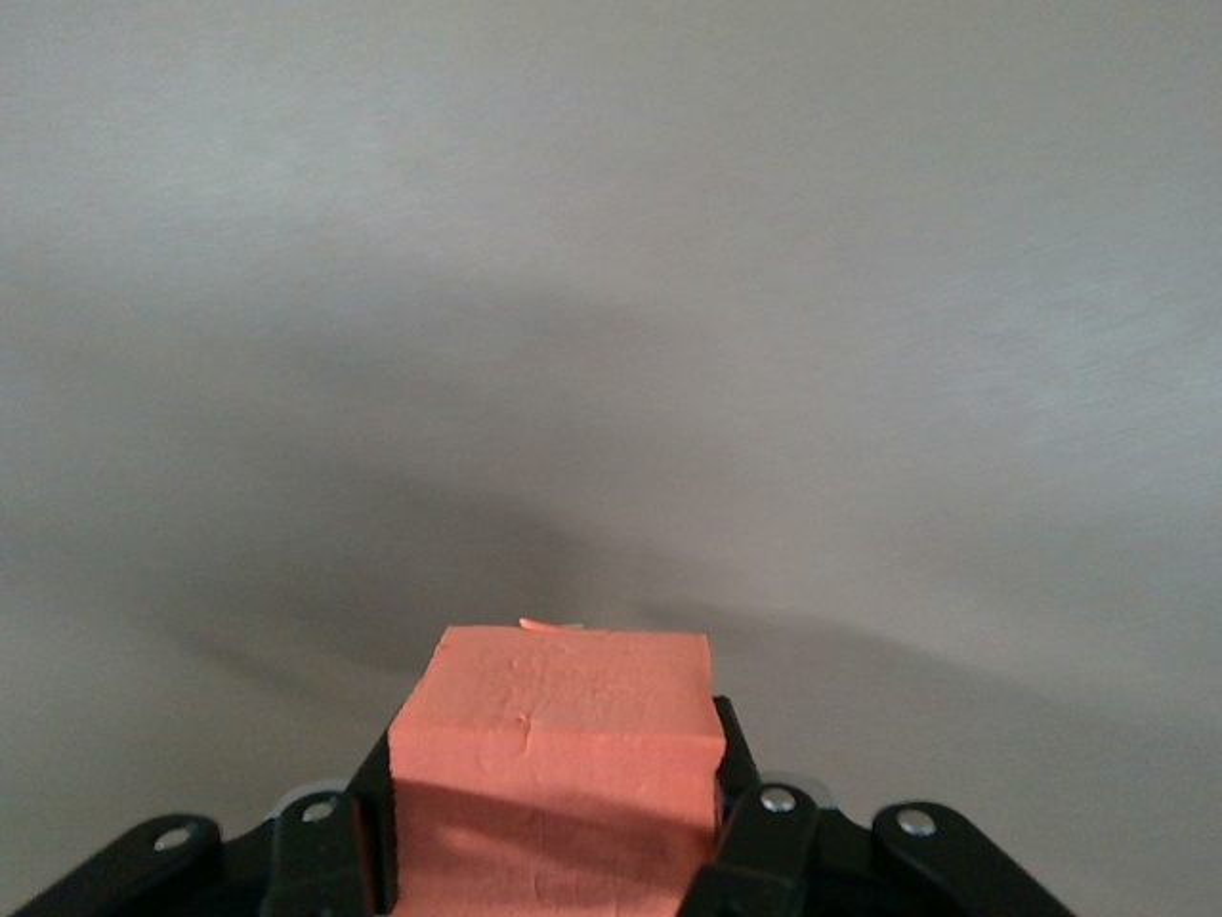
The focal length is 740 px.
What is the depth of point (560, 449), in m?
0.25
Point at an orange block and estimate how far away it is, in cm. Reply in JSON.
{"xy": [558, 753], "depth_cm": 12.9}
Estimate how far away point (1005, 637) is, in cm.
23.5
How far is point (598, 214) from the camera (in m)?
0.24
